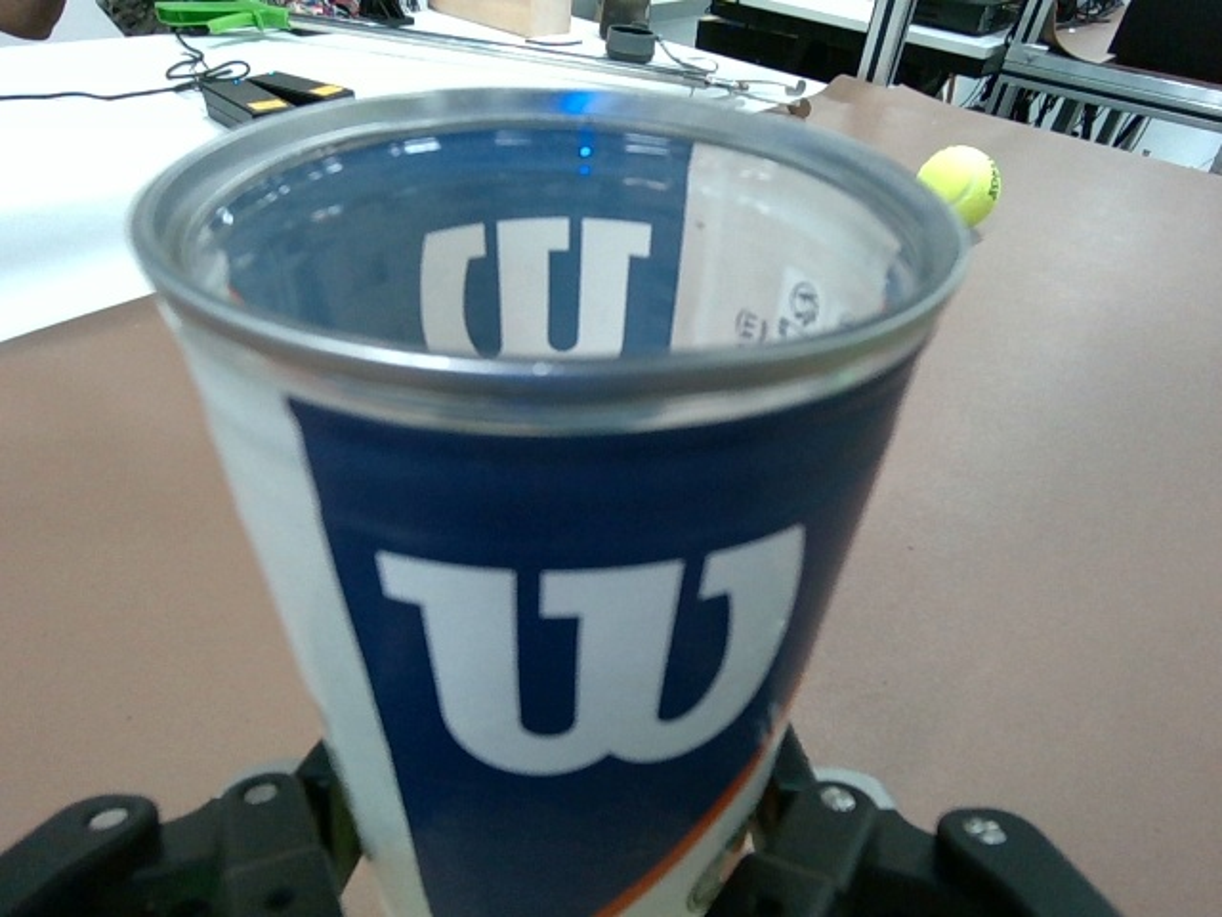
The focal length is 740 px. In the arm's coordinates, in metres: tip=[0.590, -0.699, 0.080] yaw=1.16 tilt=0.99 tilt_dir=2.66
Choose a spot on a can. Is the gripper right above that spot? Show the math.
Can: at (556, 537)
Going straight down, the gripper lands at: (556, 901)
Gap right in the picture ~ -0.005 m
Gap up in the picture ~ -0.044 m (measured parallel to the ground, though from here the point appears above the landing spot)
Picture right, in the arm's axes = (cos(yaw), sin(yaw)) = (cos(1.16), sin(1.16)) = (0.399, 0.917)
Picture up, in the arm's axes = (-sin(yaw), cos(yaw)) = (-0.917, 0.399)
Move = gap right * picture right + gap up * picture up = -0.005 * (0.399, 0.917) + (-0.044) * (-0.917, 0.399) = (0.038, -0.022) m
New position = tip + move = (0.590, -0.699) + (0.038, -0.022) = (0.628, -0.721) m
Length of the move = sqrt(0.038**2 + (-0.022)**2) = 0.044 m
Lined up (within 0.02 m)? 0.044 >= 0.02, so no
